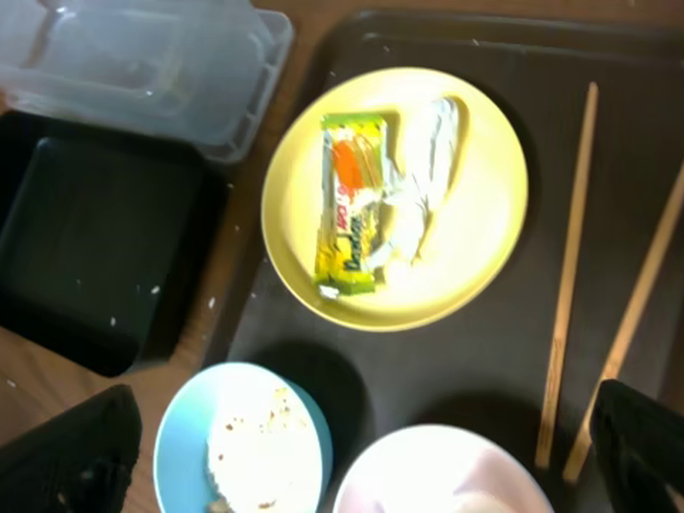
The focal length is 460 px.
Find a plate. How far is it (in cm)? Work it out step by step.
Position in the image: (476, 223)
Opposite edges: (262, 200), (526, 200)
Apparent size = 526 - 262 = 264 px
True size: about 18.4 cm
Depth = focal length * true size / apparent size = 460 * 18.4 / 264 = 32.1 cm
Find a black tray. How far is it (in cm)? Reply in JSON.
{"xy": [453, 371], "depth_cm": 29.3}
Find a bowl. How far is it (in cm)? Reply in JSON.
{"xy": [232, 386], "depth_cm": 31.5}
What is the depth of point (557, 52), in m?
0.312
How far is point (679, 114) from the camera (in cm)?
28.0
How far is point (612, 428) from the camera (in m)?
0.084
